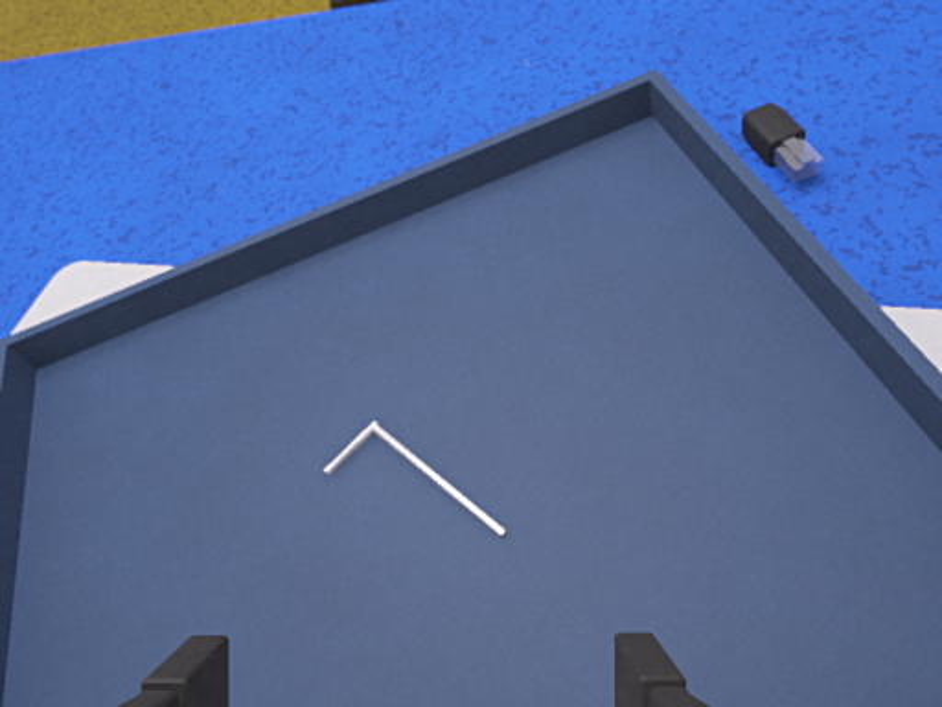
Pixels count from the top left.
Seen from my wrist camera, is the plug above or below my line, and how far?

Up by 14.7 centimeters.

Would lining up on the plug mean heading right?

Yes.

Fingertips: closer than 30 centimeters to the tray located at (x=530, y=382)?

Yes.

